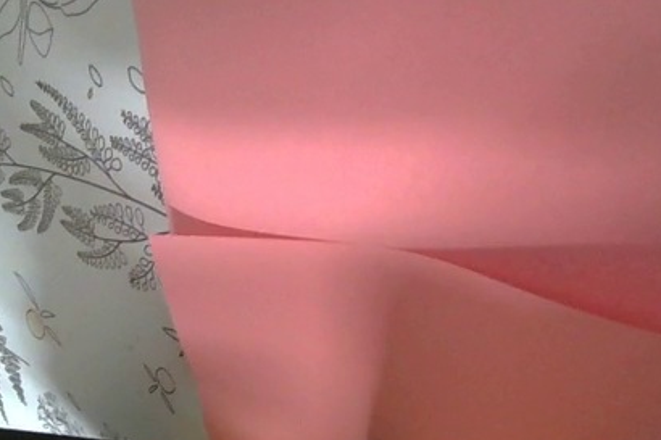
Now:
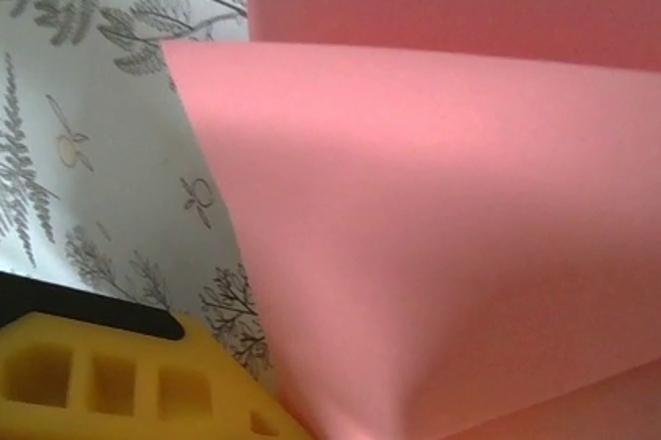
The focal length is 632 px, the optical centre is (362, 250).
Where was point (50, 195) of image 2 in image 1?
[21, 361]
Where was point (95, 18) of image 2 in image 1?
[58, 213]
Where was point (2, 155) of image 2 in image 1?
out of view
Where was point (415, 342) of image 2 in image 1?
out of view
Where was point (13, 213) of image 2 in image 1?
out of view
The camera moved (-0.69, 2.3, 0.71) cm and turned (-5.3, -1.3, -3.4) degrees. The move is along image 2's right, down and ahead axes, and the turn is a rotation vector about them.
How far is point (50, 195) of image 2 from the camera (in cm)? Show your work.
Match in image 1: (21, 361)
Lens distortion: small
With the camera's turn undone = (21, 361) rotated by (5.3, 1.3, 3.4) degrees = (39, 281)
Disparity in y = 281 - 195 = 86 px
Pixels from centre = 281 - 250 = 31 px
Depth = (focal length · move down - pixels from centre · move ahead) / disparity = (632 · 2.3 - 31 · 0.71) / 86 = (1453.6 - 22.01) / 86 = 1431.59 / 86 = 16.6 cm
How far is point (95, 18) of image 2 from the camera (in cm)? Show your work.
Match in image 1: (58, 213)
Lens distortion: small
With the camera's turn undone = (58, 213) rotated by (5.3, 1.3, 3.4) degrees = (77, 137)
Disparity in y = 137 - 18 = 119 px
Pixels from centre = 137 - 250 = -113 px
Depth = (focal length · move down - pixels from centre · move ahead) / disparity = (632 · 2.3 - (-113) · 0.71) / 119 = (1453.6 - (-80.23)) / 119 = 1533.83 / 119 = 12.9 cm
